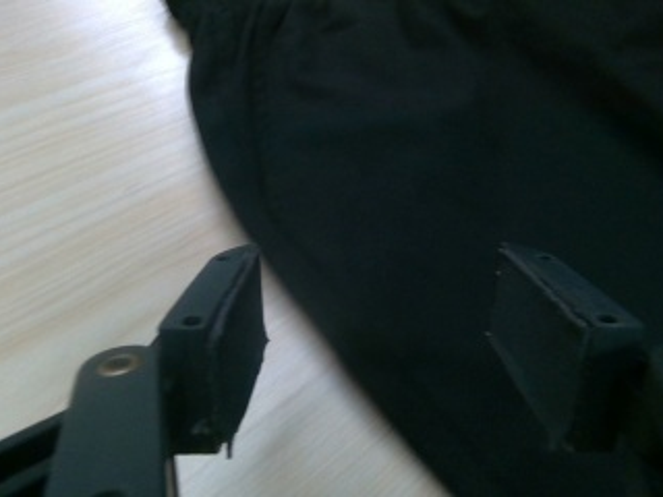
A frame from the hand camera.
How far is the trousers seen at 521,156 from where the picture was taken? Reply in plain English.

From the lens, the trousers seen at 521,156 is about 21.8 centimeters away.

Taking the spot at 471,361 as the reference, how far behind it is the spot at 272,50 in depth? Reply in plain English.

Depth-wise, the spot at 272,50 exceeds the spot at 471,361 by 8.9 centimeters.

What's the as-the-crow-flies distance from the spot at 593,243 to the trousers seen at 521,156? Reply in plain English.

A straight line from the spot at 593,243 to the trousers seen at 521,156 would be 5.4 centimeters long.

